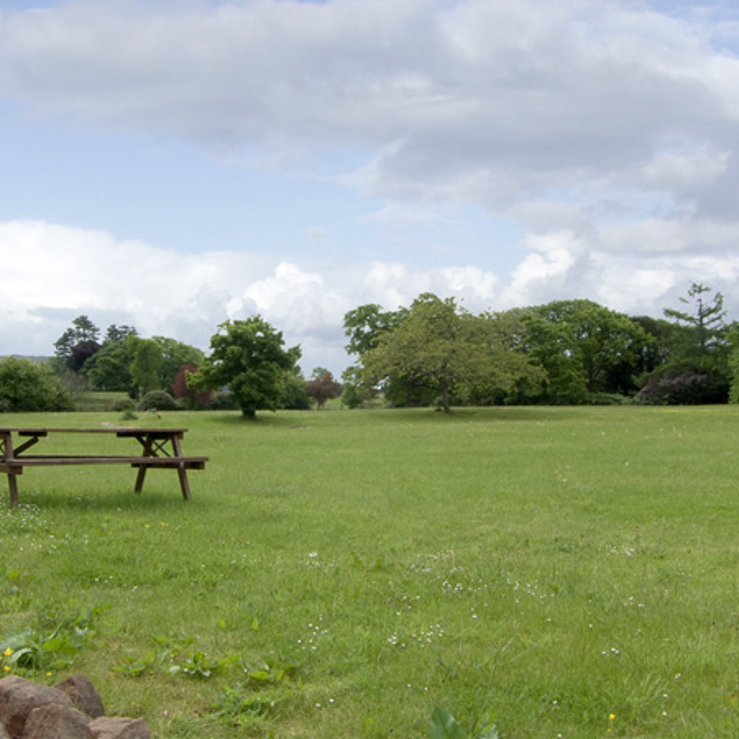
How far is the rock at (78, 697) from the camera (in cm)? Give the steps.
Opposite edges: (66, 677), (104, 714)
Physical size ≈ 24.6 cm
Size in the image = √((104 - 66)² + (714 - 677)²) = 53 px
Focal length ≈ 750 px
Distance = focal length × physical size / size in the image = 750 × 24.6 / 53 = 348.1 cm
